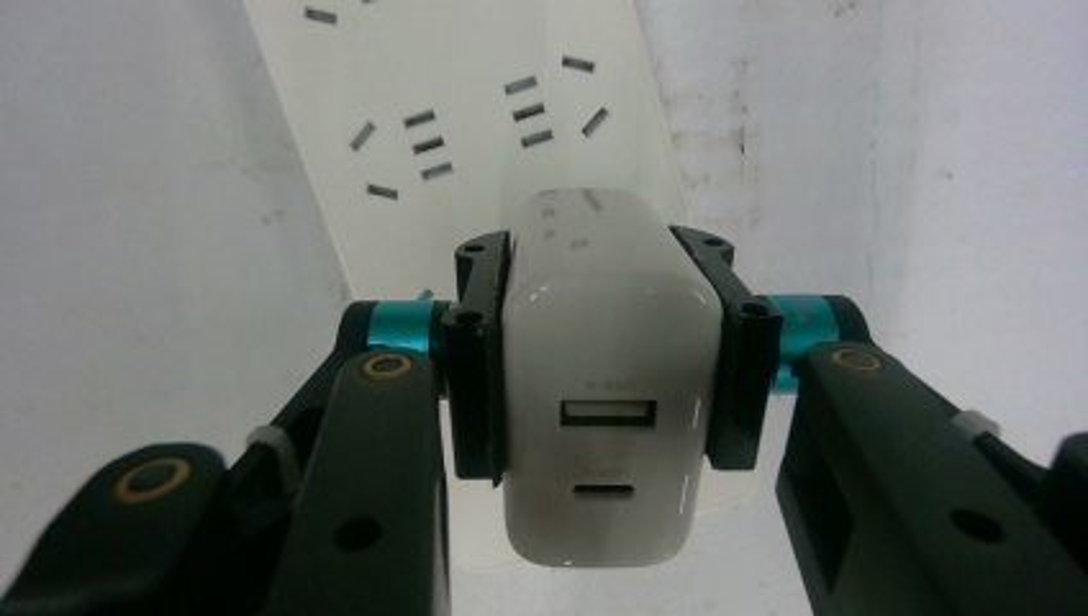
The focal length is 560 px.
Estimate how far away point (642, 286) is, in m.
0.079
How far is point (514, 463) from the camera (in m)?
0.091
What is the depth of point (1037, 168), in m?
0.161
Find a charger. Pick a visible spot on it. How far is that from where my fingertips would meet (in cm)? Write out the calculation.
Where the fingertips would meet: at (587, 340), depth ≈ 11.2 cm
Charger: at (609, 386), depth ≈ 8.4 cm
Forward = object depth − fingertip depth = 8.4 − 11.2 = -2.8 cm
Right of the fingertips ≈ 0.1 cm
Down from the fingertips ≈ 0.5 cm
Total distance = √(forward² + right² + down²) = √((-2.8)² + 0.1² + 0.5²) = 2.8 cm
